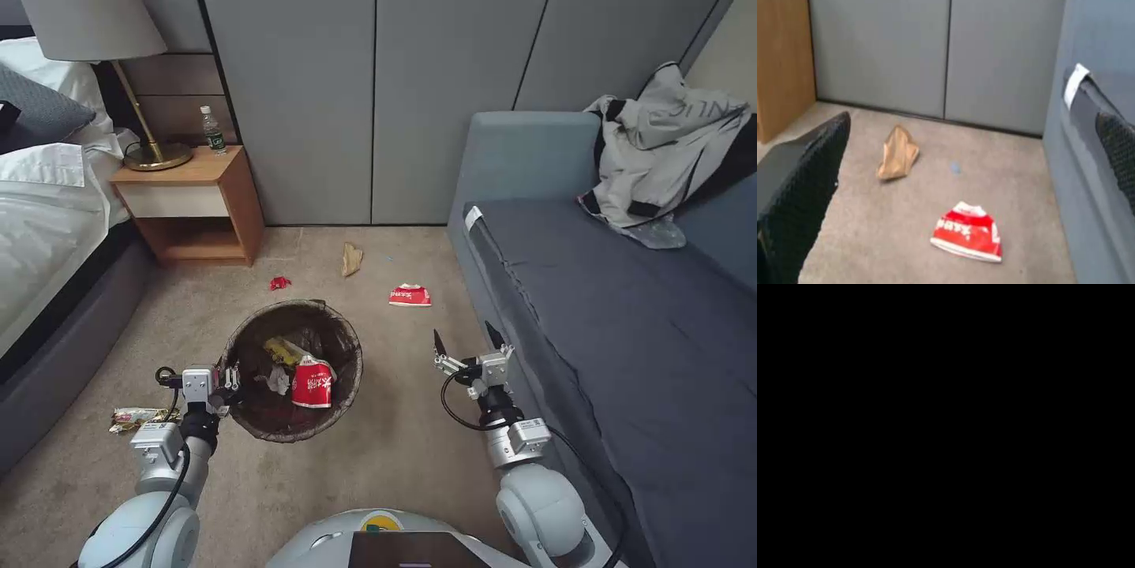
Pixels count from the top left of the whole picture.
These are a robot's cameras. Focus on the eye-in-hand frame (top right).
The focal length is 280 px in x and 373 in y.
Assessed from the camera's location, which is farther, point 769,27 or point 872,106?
point 872,106

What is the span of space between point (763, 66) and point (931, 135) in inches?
23.70

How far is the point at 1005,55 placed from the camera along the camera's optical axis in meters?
1.092

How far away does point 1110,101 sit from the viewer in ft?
1.884

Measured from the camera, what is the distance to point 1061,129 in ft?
2.702

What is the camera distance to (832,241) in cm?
68.8

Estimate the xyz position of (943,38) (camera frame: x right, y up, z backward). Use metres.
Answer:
(-0.011, 0.311, -1.104)

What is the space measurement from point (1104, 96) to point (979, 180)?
44.0 cm

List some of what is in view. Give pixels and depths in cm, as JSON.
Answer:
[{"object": "tan paper bag", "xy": [899, 152], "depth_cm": 95.6}, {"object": "red-and-white packet", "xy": [967, 232], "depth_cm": 71.4}]

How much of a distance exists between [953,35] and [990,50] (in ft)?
0.488

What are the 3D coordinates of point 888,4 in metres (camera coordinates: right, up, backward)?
(-0.227, 0.408, -1.083)

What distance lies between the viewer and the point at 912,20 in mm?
1093

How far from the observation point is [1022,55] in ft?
3.550

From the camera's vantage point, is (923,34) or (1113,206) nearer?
(1113,206)

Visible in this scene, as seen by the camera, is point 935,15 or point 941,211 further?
point 935,15

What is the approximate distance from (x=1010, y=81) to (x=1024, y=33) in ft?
0.491

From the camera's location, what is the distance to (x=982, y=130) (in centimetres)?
119.8

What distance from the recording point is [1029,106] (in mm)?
1150
